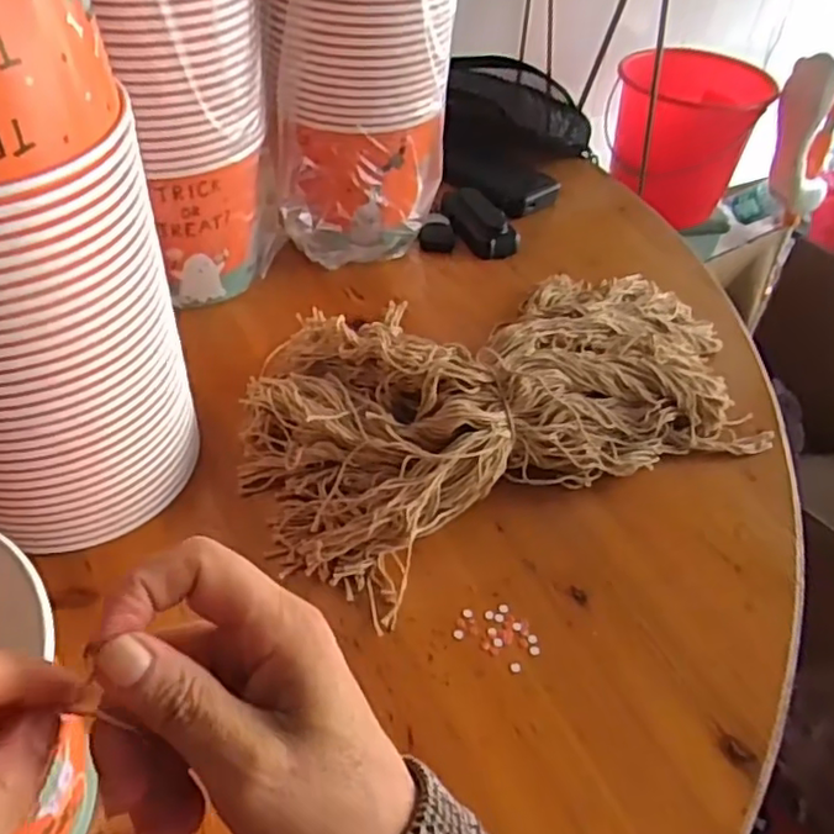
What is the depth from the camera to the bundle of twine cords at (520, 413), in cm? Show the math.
Edge pixels: (273, 554), (721, 340)
Actual size parallel to the image plane ≈ 37.7 cm
Size in the image = sqrt((721 - 273)^2 + (554 - 340)^2) = 496 px
Focal length ≈ 720 px
Distance = focal length * actual size / size in the image = 720 * 37.7 / 496 = 54.7 cm
